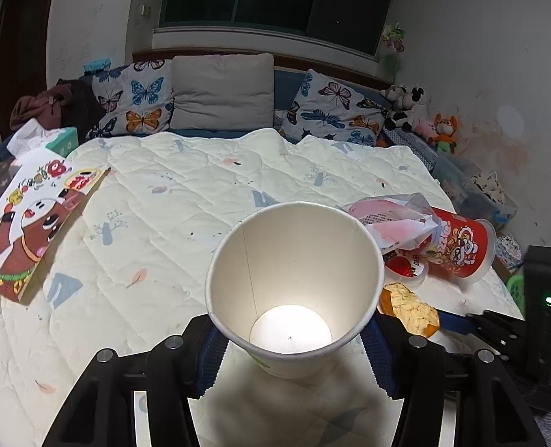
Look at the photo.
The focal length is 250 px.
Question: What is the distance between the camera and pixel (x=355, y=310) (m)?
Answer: About 0.110 metres from the camera.

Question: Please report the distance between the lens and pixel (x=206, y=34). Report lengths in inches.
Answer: It's roughly 62.9 inches from the lens.

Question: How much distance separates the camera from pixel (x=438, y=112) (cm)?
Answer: It's roughly 125.0 centimetres from the lens.

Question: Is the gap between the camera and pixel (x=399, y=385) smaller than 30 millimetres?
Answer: No

